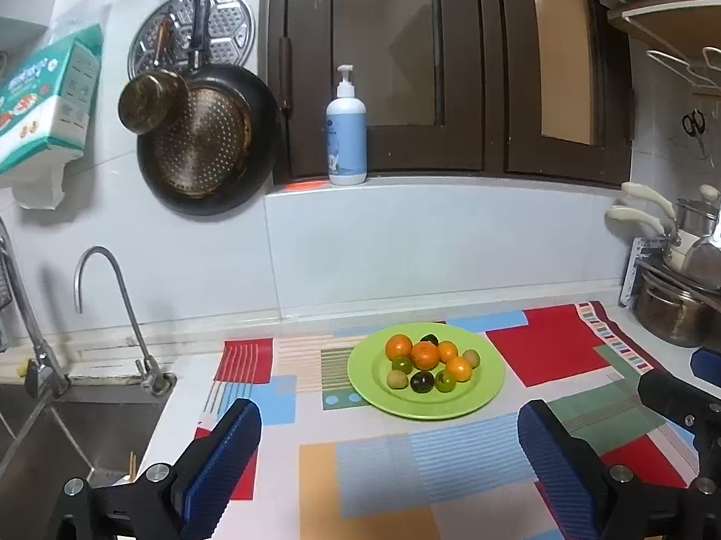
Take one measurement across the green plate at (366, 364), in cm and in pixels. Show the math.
Real size ~ 21.6 cm
Edge pixels: (348, 371), (504, 371)
Apparent size = 504 - 348 = 156 px
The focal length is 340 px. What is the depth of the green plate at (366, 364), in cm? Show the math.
Distance from the camera = focal length * real size / apparent size = 340 * 21.6 / 156 = 47.1 cm
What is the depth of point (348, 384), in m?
0.464
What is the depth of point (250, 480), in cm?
31.0
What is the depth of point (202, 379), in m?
0.465
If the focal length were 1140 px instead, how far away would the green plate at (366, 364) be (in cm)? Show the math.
Distance from the camera = focal length * real size / apparent size = 1140 * 21.6 / 156 = 157.8 cm
